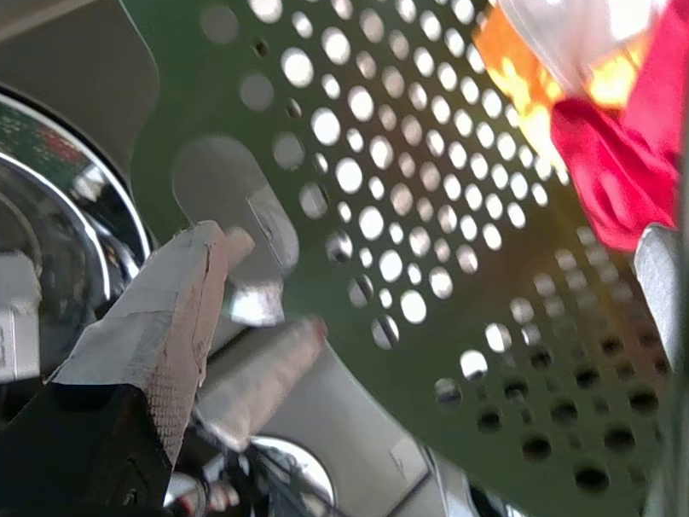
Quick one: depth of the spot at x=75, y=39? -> 761mm
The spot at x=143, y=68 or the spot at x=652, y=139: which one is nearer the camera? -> the spot at x=652, y=139
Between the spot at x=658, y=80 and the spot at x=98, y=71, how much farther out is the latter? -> 483mm
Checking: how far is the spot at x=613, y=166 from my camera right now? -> 336mm
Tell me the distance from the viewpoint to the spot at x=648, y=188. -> 326mm
